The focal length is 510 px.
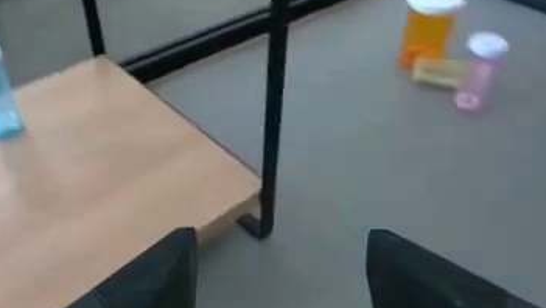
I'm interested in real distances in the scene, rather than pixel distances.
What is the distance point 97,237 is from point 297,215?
0.452 ft

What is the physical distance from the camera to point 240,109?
1.421ft

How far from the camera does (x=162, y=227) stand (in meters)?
0.274

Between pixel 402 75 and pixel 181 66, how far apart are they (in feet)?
0.682

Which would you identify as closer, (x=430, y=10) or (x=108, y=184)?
(x=108, y=184)

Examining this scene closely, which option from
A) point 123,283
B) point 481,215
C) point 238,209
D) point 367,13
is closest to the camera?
point 123,283

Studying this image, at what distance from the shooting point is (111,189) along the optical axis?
294 millimetres

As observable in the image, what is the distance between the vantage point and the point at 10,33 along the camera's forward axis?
2.034 metres

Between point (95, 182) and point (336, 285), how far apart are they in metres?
0.158

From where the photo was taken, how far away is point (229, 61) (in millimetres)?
490

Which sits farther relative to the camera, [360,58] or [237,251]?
[360,58]

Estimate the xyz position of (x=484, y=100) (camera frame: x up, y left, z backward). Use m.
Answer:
(0.045, -0.178, -0.440)

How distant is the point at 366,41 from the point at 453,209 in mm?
231

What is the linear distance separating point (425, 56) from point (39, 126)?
33.6 centimetres

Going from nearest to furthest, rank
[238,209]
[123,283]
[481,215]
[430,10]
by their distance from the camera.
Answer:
[123,283]
[238,209]
[481,215]
[430,10]

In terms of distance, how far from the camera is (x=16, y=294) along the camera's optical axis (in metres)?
0.240

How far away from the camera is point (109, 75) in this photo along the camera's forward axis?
0.379 meters

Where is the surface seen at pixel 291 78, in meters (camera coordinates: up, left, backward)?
(0.070, -0.016, -0.471)

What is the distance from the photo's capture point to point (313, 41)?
52.4cm

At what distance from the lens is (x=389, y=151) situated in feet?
1.313

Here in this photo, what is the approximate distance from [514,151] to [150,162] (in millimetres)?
280

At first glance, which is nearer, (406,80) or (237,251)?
(237,251)

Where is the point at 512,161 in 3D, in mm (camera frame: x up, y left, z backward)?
(-6, -182, -397)
